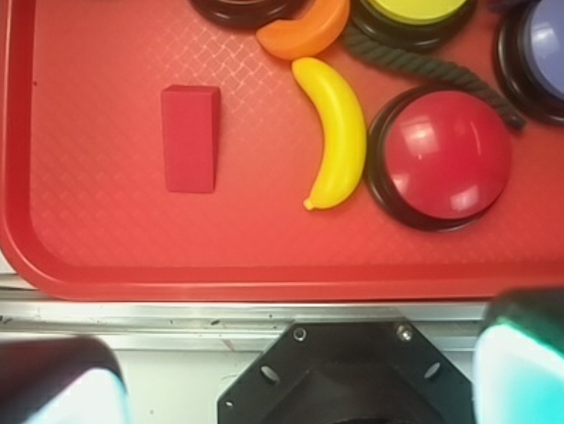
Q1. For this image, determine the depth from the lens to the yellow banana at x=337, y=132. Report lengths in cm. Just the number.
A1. 26.8

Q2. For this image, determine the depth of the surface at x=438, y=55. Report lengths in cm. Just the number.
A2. 28.6

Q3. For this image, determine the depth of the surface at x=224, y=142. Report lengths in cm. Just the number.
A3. 28.9

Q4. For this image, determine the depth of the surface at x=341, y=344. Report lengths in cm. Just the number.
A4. 26.8

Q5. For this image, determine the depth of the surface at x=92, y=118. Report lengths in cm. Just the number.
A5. 29.2

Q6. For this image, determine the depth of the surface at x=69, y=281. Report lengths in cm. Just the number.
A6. 28.4

